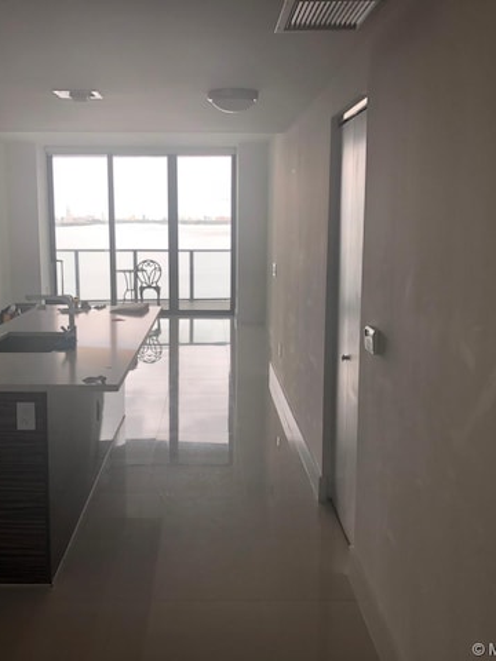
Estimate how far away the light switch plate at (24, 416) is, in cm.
286.5
